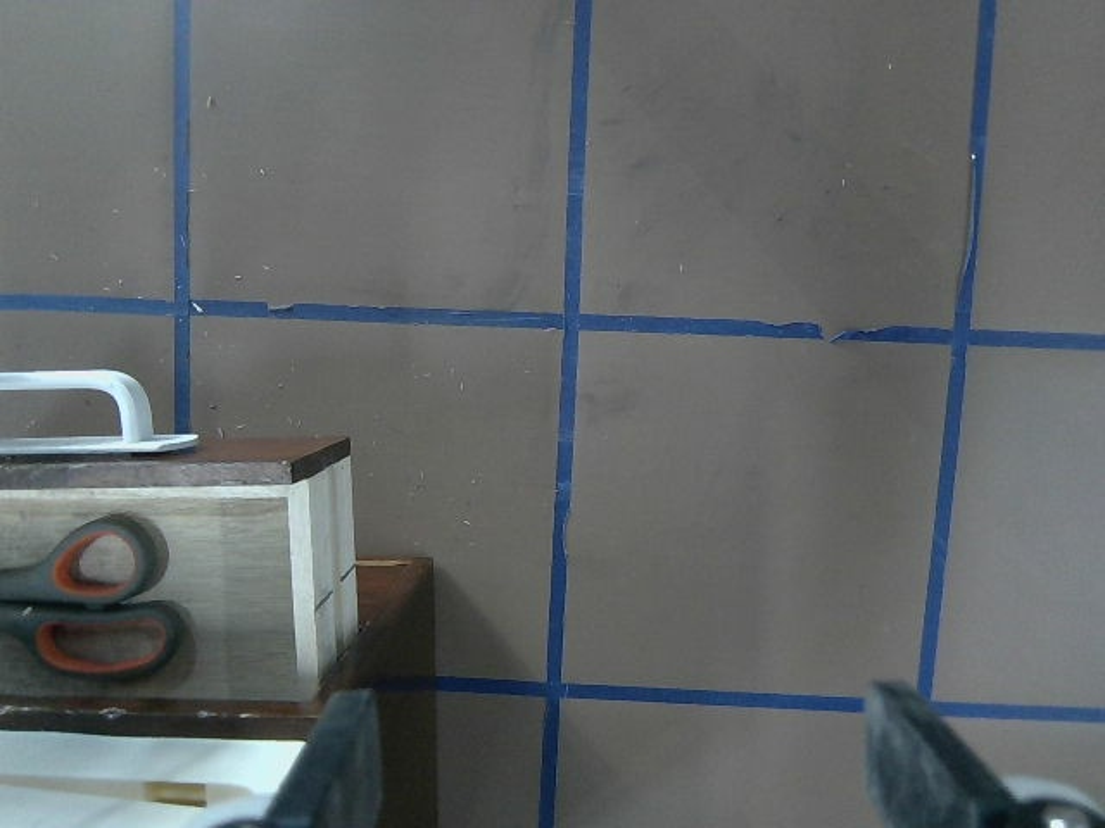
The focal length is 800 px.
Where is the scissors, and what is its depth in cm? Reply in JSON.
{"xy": [71, 616], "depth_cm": 34.1}
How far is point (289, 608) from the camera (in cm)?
35.7
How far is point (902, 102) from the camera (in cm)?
47.6
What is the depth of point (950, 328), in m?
0.49
